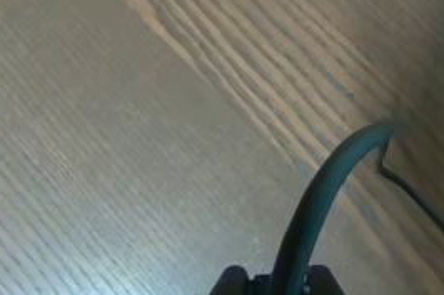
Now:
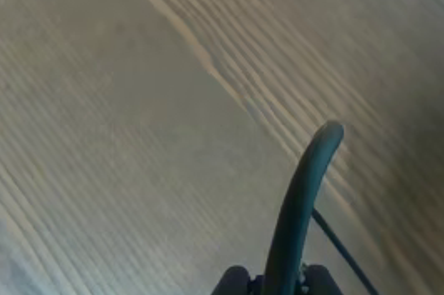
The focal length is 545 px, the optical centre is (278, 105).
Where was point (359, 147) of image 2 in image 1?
[352, 114]
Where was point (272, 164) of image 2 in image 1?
[241, 144]
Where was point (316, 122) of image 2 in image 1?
[295, 84]
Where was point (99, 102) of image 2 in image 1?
[12, 80]
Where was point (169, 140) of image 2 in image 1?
[105, 123]
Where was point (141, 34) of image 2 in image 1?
out of view
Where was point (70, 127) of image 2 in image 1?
out of view
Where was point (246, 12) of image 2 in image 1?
out of view
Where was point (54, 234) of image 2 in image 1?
out of view
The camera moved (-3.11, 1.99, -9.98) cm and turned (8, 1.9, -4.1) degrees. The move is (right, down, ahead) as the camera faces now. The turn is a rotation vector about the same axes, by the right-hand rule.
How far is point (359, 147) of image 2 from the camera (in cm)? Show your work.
Match in image 1: (352, 114)
Lens distortion: small
Without the rotation = (352, 114) rotated by (-8, -1.9, 4.1) degrees = (331, 195)
Parallax in y = 195 - 147 = 48 px
Pixels from centre = 195 - 105 = 90 px
Depth = (focal length · move down - pixels from centre · move ahead) / parallax = (545 · 1.99 - 90 · (-9.98)) / 48 = (1084.55 - (-898.2)) / 48 = 1982.75 / 48 = 41.3 cm
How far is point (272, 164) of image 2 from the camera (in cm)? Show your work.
Match in image 1: (241, 144)
Lens distortion: small
Without the rotation = (241, 144) rotated by (-8, -1.9, 4.1) degrees = (216, 218)
Parallax in x = 216 - 272 = -56 px
Pixels from centre = 216 - 278 = -62 px
Depth = (focal length · move right - pixels from centre · move ahead) / parallax = (545 · (-3.11) - (-62) · (-9.98)) / (-56) = (-1694.95 - 618.76) / (-56) = -2313.71 / (-56) = 41.3 cm
